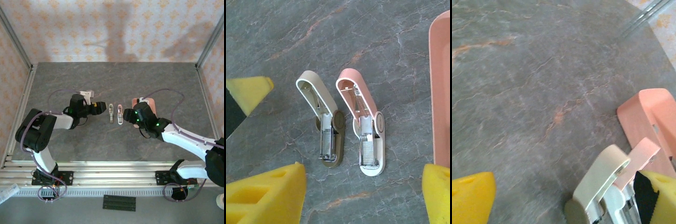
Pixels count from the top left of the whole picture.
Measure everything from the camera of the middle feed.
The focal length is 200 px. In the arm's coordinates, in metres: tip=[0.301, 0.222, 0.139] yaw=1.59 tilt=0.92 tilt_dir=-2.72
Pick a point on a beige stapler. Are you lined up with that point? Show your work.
Beige stapler: at (325, 130)
Going straight down, the gripper lands at: (422, 174)
Error right in the image: about -0.103 m
Error up in the image: about 0.049 m
Image right, in the arm's axes = (cos(yaw), sin(yaw)) = (cos(1.59), sin(1.59)) = (-0.019, 1.000)
Image up, in the arm's axes = (-sin(yaw), cos(yaw)) = (-1.000, -0.019)
Move = error right * image right + error up * image up = -0.103 * (-0.019, 1.000) + 0.049 * (-1.000, -0.019) = (-0.047, -0.104) m
New position = tip + move = (0.301, 0.222) + (-0.047, -0.104) = (0.254, 0.118) m
Length of the move = sqrt((-0.047)^2 + (-0.104)^2) = 0.114 m
Lined up (within 0.02 m)? 0.114 >= 0.02, so no
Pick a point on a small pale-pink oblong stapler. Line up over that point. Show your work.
Small pale-pink oblong stapler: at (369, 135)
Going straight down, the gripper lands at: (422, 174)
Error right in the image: about -0.047 m
Error up in the image: about 0.039 m
Image right, in the arm's axes = (cos(yaw), sin(yaw)) = (cos(1.59), sin(1.59)) = (-0.019, 1.000)
Image up, in the arm's axes = (-sin(yaw), cos(yaw)) = (-1.000, -0.019)
Move = error right * image right + error up * image up = -0.047 * (-0.019, 1.000) + 0.039 * (-1.000, -0.019) = (-0.038, -0.048) m
New position = tip + move = (0.301, 0.222) + (-0.038, -0.048) = (0.263, 0.174) m
Length of the move = sqrt((-0.038)^2 + (-0.048)^2) = 0.061 m
Lined up to begin with (within 0.02 m)? 0.061 >= 0.02, so no
